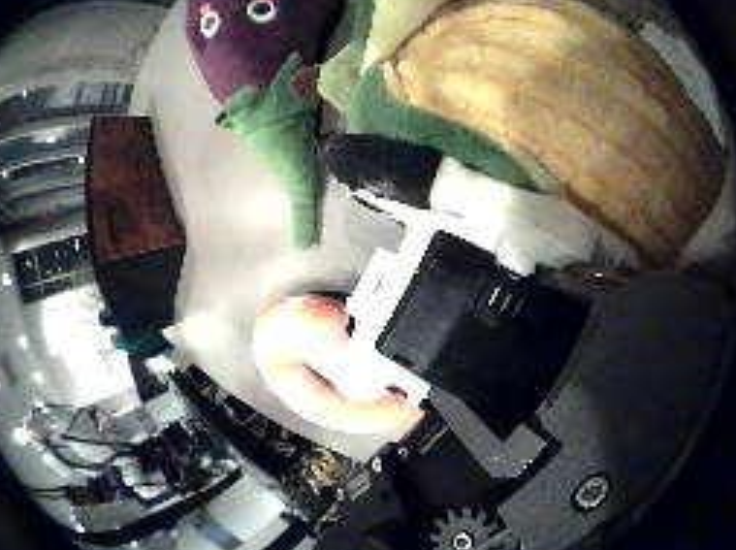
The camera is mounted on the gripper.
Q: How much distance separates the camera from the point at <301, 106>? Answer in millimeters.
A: 84 mm
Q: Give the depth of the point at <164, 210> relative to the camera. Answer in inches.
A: 9.2 in
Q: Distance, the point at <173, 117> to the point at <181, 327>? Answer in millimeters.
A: 433 mm
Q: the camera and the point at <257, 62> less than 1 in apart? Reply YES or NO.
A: NO
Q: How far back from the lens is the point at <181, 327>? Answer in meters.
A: 0.392 m
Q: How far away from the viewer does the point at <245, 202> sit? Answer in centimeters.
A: 16.4 cm
